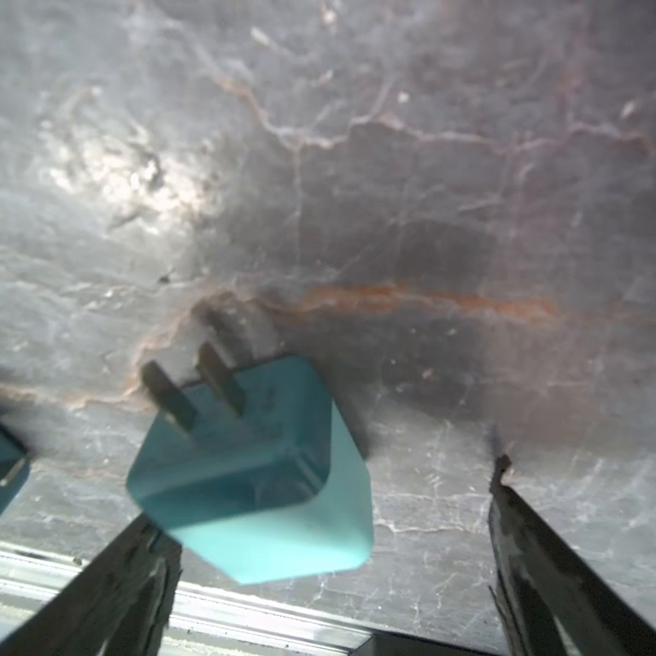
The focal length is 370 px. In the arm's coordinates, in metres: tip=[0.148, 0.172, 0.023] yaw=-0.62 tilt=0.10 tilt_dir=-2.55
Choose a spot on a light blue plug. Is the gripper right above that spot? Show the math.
Light blue plug: at (249, 476)
Spot straight below the gripper: (333, 531)
Offset right in the picture ≈ -0.016 m
Offset up in the picture ≈ 0.031 m
Picture right, in the arm's axes = (cos(yaw), sin(yaw)) = (cos(-0.62), sin(-0.62)) = (0.814, -0.581)
Picture up, in the arm's axes = (-sin(yaw), cos(yaw)) = (0.581, 0.814)
Move = offset right × picture right + offset up × picture up = -0.016 × (0.814, -0.581) + 0.031 × (0.581, 0.814) = (0.005, 0.035) m
Target = tip + move = (0.148, 0.172) + (0.005, 0.035) = (0.153, 0.207) m
Distance to move = √(0.005² + 0.035²) = 0.035 m
Lined up (within 0.02 m)? 0.035 ≥ 0.02, so no
